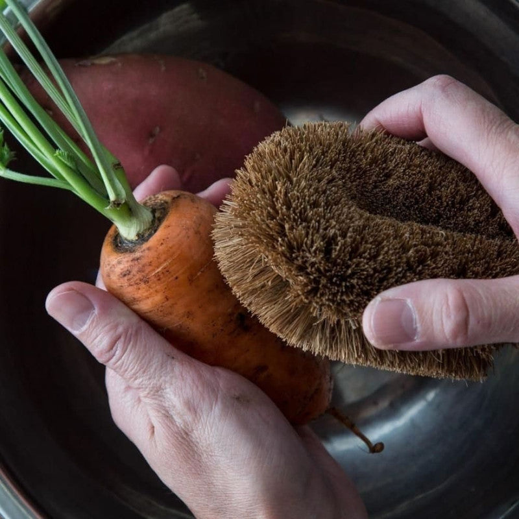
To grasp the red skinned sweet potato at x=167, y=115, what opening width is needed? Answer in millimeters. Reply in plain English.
To fit around the red skinned sweet potato at x=167, y=115, the fingers should spread 54 millimeters.
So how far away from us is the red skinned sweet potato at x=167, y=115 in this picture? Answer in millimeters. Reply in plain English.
From where the picture was taken, the red skinned sweet potato at x=167, y=115 is about 312 millimeters away.
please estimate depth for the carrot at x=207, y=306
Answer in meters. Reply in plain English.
Measured from the camera, the carrot at x=207, y=306 is 0.257 meters away.
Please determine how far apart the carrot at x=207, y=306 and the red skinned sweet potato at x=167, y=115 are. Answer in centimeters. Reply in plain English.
A straight line from the carrot at x=207, y=306 to the red skinned sweet potato at x=167, y=115 would be 9.6 centimeters long.
